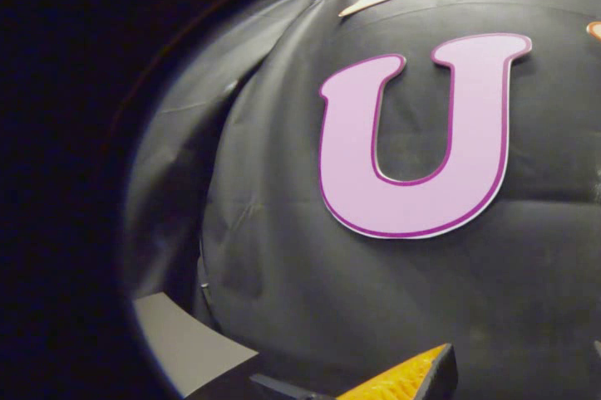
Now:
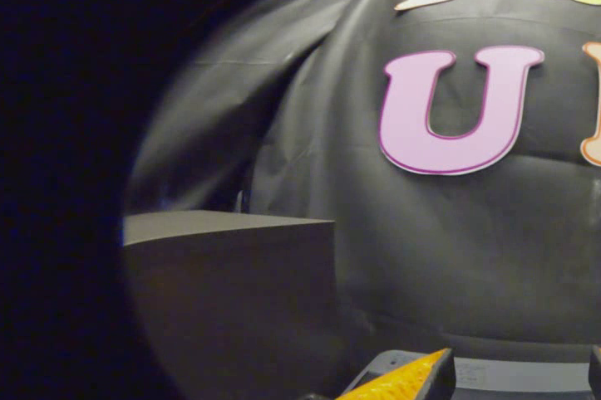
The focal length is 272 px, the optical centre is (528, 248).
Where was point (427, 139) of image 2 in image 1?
[379, 186]
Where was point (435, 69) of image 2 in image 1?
[380, 80]
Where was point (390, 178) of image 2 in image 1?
[342, 245]
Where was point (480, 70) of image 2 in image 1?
[440, 74]
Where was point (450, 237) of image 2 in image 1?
[434, 320]
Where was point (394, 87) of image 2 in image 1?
[331, 114]
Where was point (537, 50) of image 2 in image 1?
[521, 36]
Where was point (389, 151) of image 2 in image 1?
[335, 207]
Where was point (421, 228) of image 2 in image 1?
[394, 310]
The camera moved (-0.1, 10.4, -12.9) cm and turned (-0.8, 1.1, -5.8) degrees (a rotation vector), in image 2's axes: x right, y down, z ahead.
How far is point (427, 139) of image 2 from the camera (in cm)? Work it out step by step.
Match in image 1: (379, 186)
Lens distortion: too large to triangulate
Estimated depth ≈ 39.6 cm
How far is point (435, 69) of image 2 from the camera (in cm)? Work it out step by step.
Match in image 1: (380, 80)
Lens distortion: too large to triangulate
Estimated depth ≈ 37.0 cm
